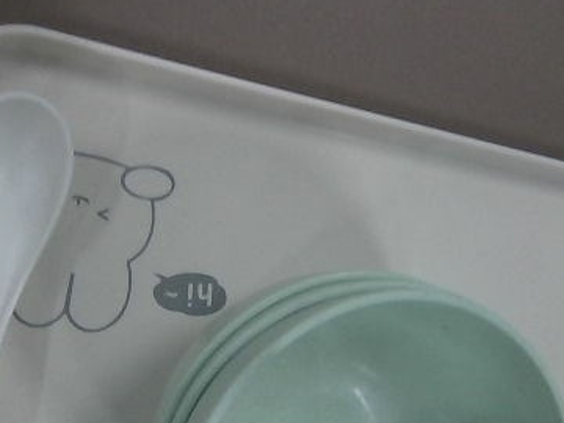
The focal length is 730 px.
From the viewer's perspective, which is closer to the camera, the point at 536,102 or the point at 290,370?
the point at 290,370

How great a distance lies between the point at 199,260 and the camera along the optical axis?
10.75 inches

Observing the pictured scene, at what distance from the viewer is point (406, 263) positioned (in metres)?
0.307

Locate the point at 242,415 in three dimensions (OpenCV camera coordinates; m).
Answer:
(-0.015, 0.076, 0.267)

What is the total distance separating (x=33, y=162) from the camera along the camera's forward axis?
23.1cm

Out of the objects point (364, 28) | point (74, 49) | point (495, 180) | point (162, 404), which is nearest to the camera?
point (74, 49)

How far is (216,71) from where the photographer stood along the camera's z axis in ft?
0.883

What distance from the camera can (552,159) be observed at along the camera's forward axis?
32.0cm

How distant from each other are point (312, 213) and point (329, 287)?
3.3 cm

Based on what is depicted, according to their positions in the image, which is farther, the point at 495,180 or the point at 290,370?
the point at 495,180

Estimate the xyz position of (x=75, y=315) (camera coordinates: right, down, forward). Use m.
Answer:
(-0.074, 0.038, 0.258)

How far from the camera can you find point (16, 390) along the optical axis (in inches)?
9.96

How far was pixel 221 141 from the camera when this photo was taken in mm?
271

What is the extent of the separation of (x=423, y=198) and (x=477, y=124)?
0.040 meters

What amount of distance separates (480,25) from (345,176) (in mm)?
86

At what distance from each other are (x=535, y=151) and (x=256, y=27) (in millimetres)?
138

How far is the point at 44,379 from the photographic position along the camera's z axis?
0.256 m

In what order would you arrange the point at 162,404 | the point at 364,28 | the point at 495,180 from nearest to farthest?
the point at 162,404, the point at 364,28, the point at 495,180

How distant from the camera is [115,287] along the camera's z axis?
0.262 m

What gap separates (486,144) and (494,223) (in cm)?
3.6

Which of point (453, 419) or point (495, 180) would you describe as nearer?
point (453, 419)

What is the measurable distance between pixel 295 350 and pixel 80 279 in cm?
8.3

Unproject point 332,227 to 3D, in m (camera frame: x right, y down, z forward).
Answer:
(0.020, 0.007, 0.292)
